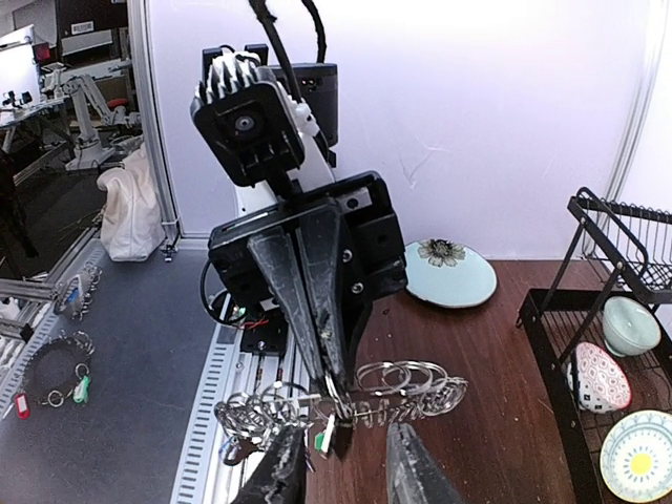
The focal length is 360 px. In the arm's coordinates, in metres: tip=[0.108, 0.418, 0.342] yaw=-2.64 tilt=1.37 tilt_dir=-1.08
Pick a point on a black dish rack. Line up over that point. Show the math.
Black dish rack: at (614, 256)
Spot straight below the gripper: below the picture
Gap right in the picture ≈ 0.311 m
Gap up in the picture ≈ 0.212 m
Picture right, in the arm's axes = (cos(yaw), sin(yaw)) = (cos(-2.64), sin(-2.64)) = (-0.877, -0.481)
Picture up, in the arm's axes = (-sin(yaw), cos(yaw)) = (0.481, -0.877)
Move = gap right × picture right + gap up × picture up = 0.311 × (-0.877, -0.481) + 0.212 × (0.481, -0.877) = (-0.171, -0.336) m
Target = tip + move = (0.108, 0.418) + (-0.171, -0.336) = (-0.063, 0.082) m
Length of the move = √((-0.171)² + (-0.336)²) = 0.377 m
Lined up already (within 0.02 m)? 0.377 ≥ 0.02, so no
